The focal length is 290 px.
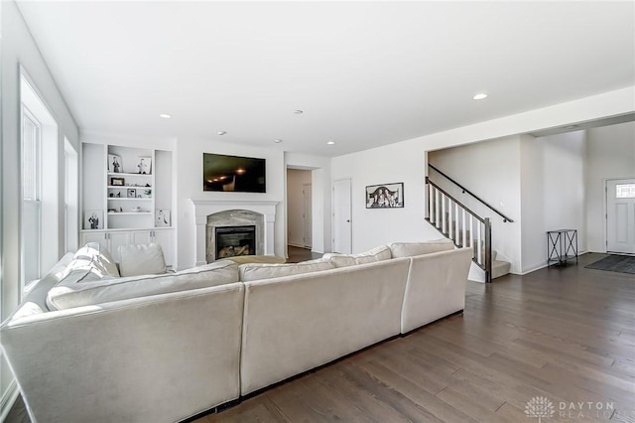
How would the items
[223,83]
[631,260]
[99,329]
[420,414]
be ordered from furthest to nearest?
[631,260], [223,83], [420,414], [99,329]

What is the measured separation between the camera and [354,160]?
734cm

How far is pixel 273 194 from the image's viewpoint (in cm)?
679

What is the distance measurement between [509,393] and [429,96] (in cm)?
314

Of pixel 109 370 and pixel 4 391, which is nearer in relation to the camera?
pixel 109 370

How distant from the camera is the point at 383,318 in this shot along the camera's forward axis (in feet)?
8.14

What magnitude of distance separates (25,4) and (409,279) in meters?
3.51

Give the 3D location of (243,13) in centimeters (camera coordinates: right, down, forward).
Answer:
(-52, -140, 204)

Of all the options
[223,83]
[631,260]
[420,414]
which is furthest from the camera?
[631,260]

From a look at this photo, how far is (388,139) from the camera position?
235 inches

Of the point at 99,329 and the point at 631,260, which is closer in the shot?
the point at 99,329

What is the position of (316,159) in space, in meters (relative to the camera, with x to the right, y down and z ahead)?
(-0.04, -1.38, 7.64)

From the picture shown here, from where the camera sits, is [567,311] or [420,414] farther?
[567,311]

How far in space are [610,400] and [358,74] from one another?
316 cm

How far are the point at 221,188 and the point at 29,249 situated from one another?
11.5 ft

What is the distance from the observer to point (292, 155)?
7.22m

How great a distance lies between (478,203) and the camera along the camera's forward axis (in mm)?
5883

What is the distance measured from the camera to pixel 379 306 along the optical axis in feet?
7.97

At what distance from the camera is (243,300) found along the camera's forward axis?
170 centimetres

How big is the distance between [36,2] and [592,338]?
16.7 feet

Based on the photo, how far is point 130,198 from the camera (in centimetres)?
561

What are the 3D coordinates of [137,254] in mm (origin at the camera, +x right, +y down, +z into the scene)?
(-2148, 515, 3449)

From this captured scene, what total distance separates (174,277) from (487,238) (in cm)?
471
